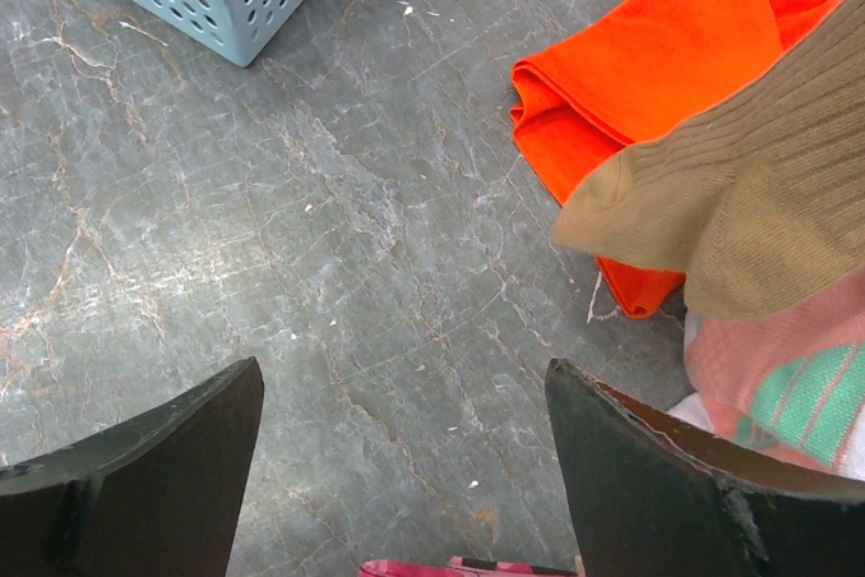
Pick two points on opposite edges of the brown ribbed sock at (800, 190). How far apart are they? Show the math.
Real span: about 6.5 cm
Endpoints: (736, 95), (854, 270)
Span in pixels = sqrt((854 - 736)^2 + (270 - 95)^2) = 211 px
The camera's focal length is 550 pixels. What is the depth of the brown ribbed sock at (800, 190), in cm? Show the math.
Depth = focal length * real span / span in pixels = 550 * 6.5 / 211 = 16.9 cm
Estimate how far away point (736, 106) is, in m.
0.177
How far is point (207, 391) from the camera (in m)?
0.117
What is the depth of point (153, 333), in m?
0.310
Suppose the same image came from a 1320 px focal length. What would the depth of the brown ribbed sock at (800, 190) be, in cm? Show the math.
Depth = focal length * real span / span in pixels = 1320 * 6.5 / 211 = 40.7 cm
